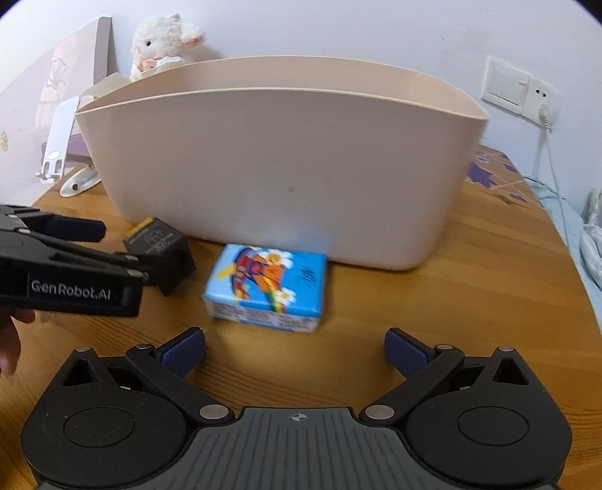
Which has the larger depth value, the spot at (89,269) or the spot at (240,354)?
The spot at (240,354).
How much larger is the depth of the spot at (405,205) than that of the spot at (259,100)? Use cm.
3.2 centimeters.
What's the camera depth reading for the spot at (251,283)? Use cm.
15.5 centimeters.
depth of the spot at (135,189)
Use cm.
16.4 centimeters.
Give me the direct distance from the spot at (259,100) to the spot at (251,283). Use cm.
9.6 centimeters.
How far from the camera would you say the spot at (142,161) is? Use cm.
14.3 centimeters.
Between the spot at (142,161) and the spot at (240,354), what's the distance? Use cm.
12.9 centimeters.
